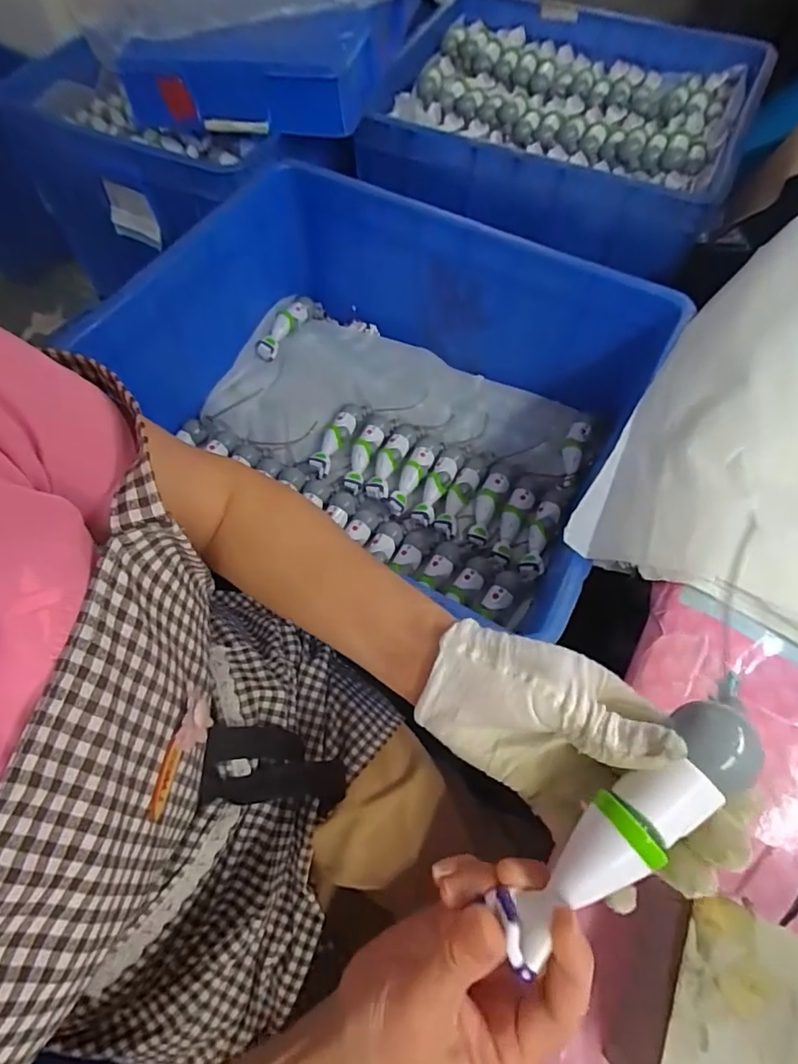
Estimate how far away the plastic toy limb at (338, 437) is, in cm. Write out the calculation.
Edge pixels: (360, 409), (317, 476)
Physical size ≈ 11.5 cm
Size in the image = √((360 − 317)² + (476 − 409)²) = 80 px
Focal length ≈ 540 px
Distance from the camera = focal length × physical size ÷ size in the image = 540 × 11.5 ÷ 80 = 77.6 cm
